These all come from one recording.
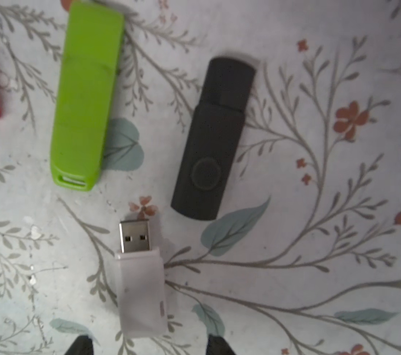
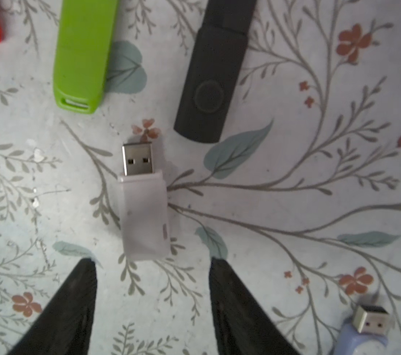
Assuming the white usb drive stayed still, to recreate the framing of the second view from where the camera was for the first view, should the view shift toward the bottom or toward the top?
Toward the bottom
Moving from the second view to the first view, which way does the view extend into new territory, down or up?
Up
